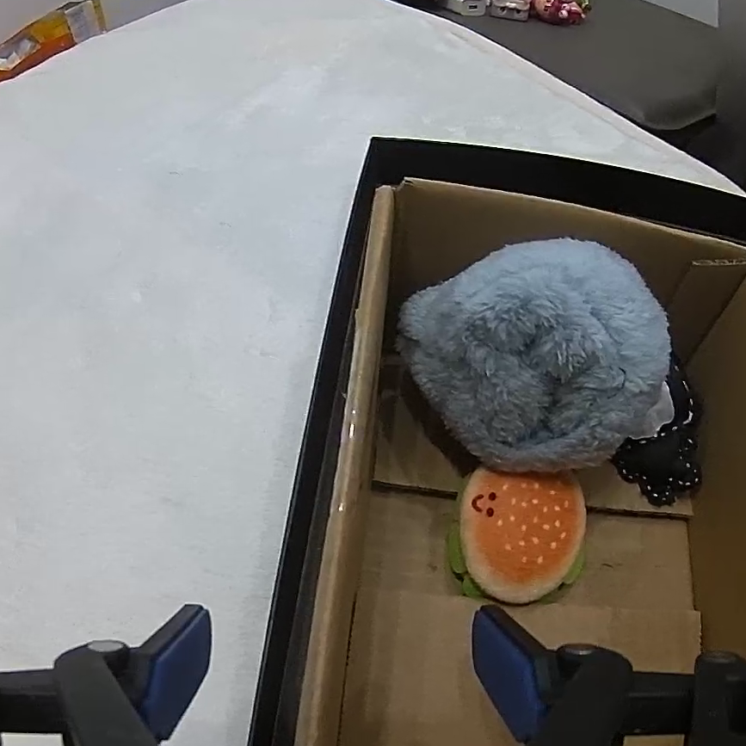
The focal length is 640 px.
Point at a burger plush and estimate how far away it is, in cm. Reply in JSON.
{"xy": [514, 545], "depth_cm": 21.2}
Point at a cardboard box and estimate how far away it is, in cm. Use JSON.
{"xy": [739, 568], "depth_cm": 19.5}
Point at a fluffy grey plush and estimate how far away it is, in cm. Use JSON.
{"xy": [539, 350], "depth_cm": 18.3}
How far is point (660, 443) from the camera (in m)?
0.239
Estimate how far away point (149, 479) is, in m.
0.261
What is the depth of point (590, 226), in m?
0.205
